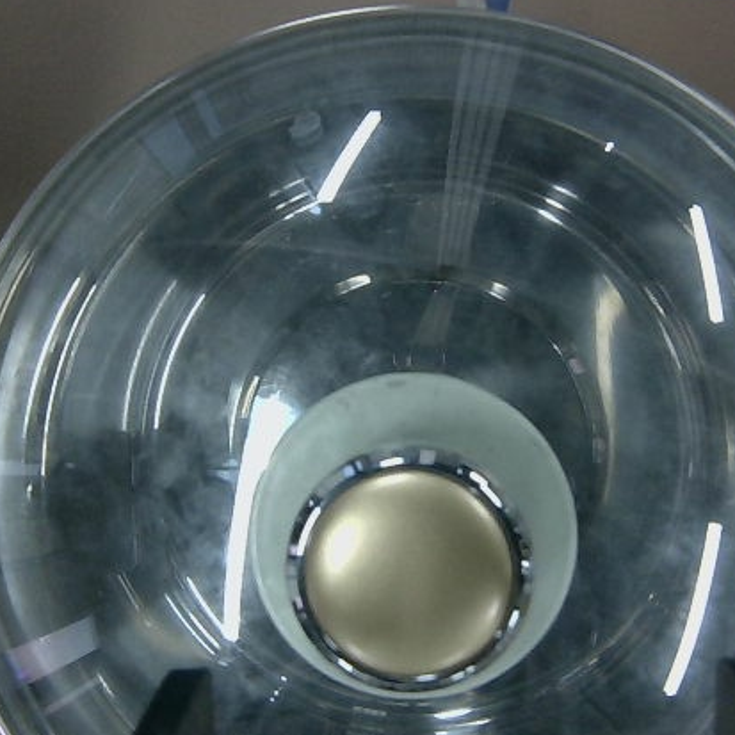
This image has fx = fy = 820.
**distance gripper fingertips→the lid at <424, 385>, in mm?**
58 millimetres

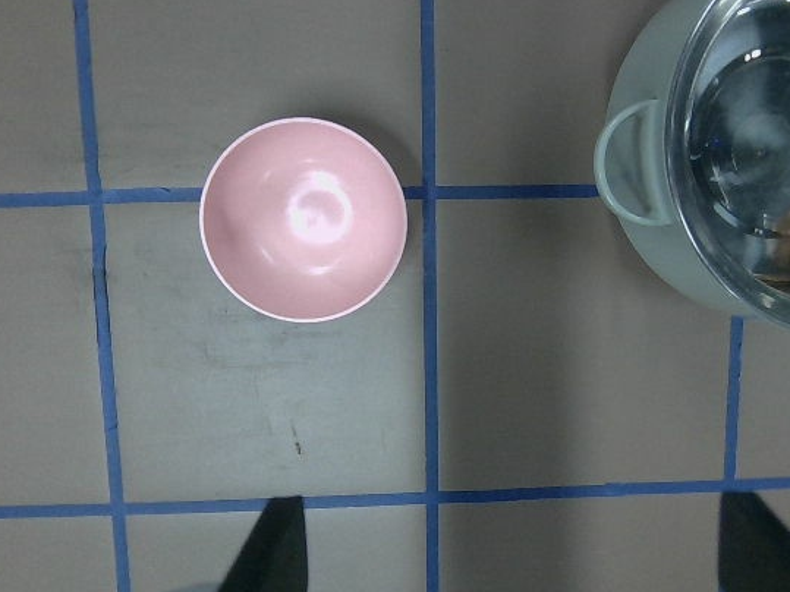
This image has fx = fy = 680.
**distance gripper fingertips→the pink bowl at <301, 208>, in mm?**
366 millimetres

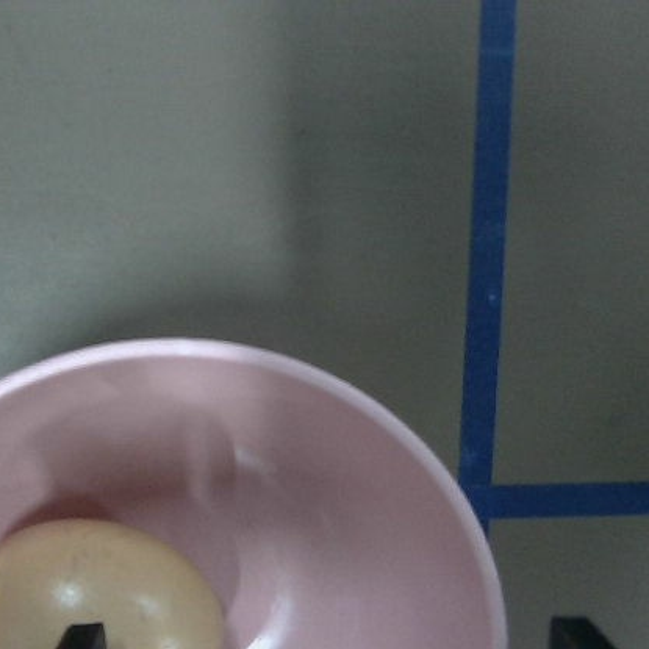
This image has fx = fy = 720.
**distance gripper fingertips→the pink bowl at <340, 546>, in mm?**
28 millimetres

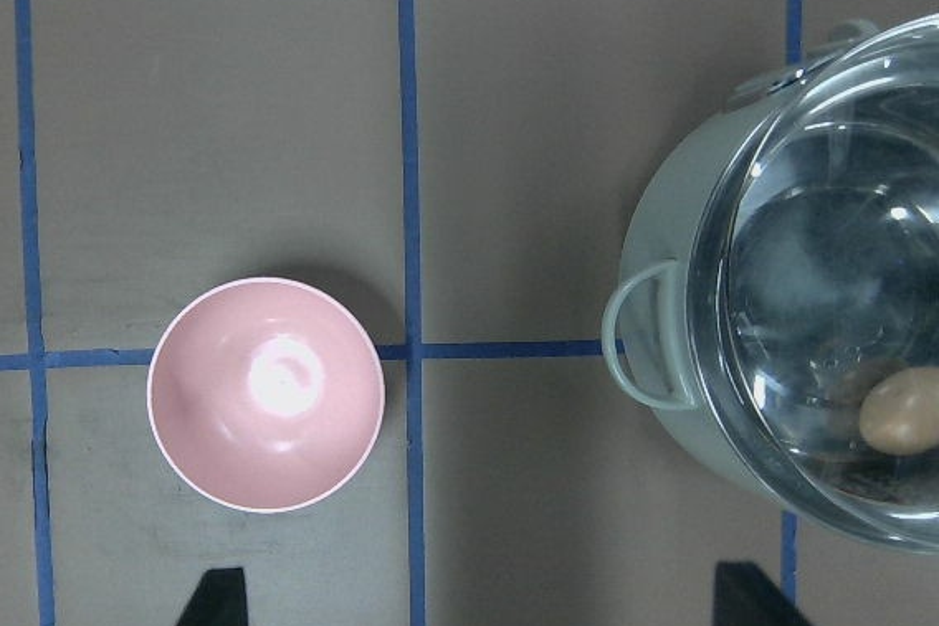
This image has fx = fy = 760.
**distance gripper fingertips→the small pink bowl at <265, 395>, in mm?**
339 millimetres

